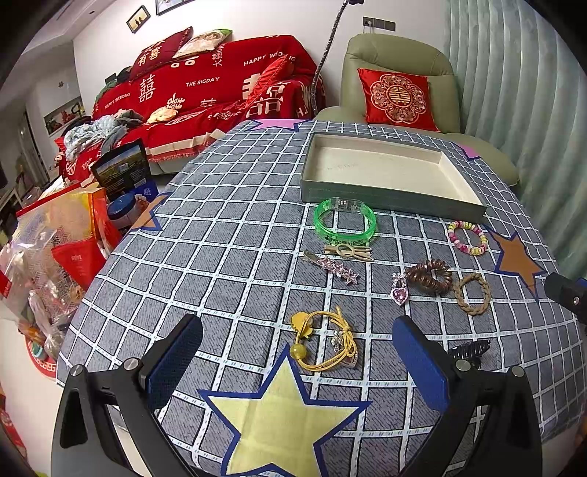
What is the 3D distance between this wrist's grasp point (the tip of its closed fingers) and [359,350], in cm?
8.4

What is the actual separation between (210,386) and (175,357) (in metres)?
0.106

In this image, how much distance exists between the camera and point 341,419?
0.135m

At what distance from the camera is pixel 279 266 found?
0.236 meters

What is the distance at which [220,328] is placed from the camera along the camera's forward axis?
0.190m

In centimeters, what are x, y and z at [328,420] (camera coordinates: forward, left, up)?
(13.5, -2.4, -12.7)

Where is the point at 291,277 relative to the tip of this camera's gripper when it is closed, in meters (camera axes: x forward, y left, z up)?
(0.096, 0.004, 0.008)

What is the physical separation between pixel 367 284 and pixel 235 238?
6.34 inches

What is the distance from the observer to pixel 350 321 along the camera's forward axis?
0.192m

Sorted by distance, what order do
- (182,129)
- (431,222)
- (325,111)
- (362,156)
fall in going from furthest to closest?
1. (182,129)
2. (325,111)
3. (362,156)
4. (431,222)

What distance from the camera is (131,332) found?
18.0 centimetres

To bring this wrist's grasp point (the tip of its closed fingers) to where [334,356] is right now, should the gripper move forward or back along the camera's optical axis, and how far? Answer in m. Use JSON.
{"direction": "forward", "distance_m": 0.033}

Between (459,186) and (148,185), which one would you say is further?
(148,185)

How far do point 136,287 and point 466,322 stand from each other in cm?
37.0

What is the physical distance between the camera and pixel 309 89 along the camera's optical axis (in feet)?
3.414

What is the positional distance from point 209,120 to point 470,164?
3.940 ft

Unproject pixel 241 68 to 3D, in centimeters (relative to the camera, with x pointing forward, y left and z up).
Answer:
(121.9, 39.8, 133.5)

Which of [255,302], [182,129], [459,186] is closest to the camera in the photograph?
[255,302]

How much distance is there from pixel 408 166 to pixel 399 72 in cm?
105.1

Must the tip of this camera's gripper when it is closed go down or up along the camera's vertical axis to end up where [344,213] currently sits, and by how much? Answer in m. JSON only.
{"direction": "up", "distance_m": 0.084}

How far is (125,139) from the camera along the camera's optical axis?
1.142 m

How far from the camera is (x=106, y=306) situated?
19.7 cm

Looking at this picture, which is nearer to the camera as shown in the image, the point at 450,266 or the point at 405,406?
the point at 405,406

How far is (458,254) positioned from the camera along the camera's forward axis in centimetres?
23.6

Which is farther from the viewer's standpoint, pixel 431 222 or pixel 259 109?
pixel 259 109

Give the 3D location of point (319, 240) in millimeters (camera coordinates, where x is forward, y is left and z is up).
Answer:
(260, -27, 12)

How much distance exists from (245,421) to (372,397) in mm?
100
